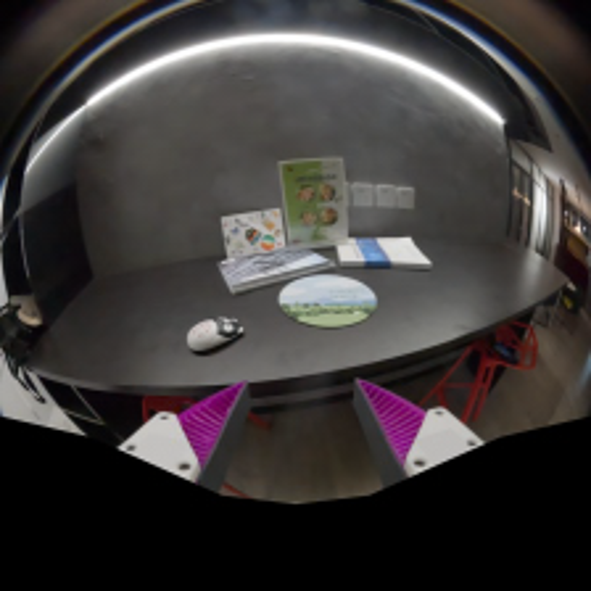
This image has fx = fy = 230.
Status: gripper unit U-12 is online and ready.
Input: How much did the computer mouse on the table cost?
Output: I can't tell its price from the photo.
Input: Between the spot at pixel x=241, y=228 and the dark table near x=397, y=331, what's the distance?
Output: It comes to 59.8 centimeters.
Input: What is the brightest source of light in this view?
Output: A long white strip of light that looks curved runs along the top of the grey wall.
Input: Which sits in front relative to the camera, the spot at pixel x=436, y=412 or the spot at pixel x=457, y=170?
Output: The spot at pixel x=436, y=412 is nearer the lens.
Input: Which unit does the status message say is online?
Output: The status message says unit U-12 is online.
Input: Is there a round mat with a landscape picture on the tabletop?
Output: Yes, a round mat showing a green landscape under a cloudy sky lies on the tabletop.
